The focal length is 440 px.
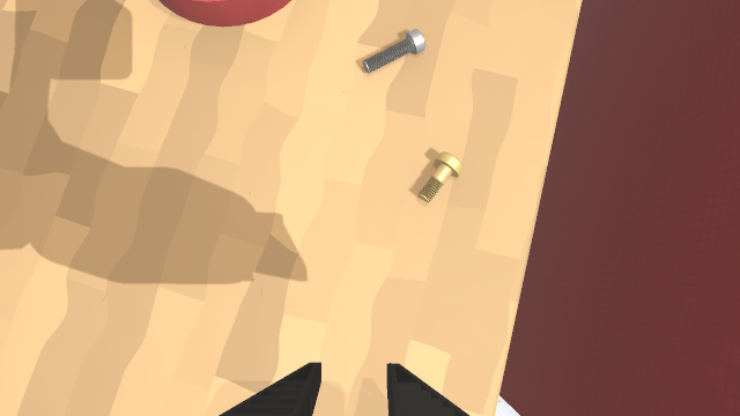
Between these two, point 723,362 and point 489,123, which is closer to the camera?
point 489,123

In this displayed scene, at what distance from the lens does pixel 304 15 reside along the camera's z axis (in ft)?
0.84

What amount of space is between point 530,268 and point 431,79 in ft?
3.08

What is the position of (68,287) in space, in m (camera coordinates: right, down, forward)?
(-0.159, 0.042, 0.233)

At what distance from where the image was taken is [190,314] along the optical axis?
0.23 metres

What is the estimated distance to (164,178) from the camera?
0.793 feet

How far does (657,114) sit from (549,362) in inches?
18.99

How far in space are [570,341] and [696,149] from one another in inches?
15.13

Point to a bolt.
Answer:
(441, 175)

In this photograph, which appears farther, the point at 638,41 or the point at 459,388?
the point at 638,41

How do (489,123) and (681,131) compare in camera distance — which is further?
(681,131)

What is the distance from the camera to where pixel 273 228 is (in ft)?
0.78

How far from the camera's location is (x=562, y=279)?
0.89m

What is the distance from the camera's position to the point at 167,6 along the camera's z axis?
9.95 inches

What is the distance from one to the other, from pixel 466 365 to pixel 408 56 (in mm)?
172

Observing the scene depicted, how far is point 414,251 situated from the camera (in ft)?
0.78

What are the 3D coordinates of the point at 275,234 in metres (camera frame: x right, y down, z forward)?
(-0.051, 0.014, 0.238)

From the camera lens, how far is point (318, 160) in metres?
0.24
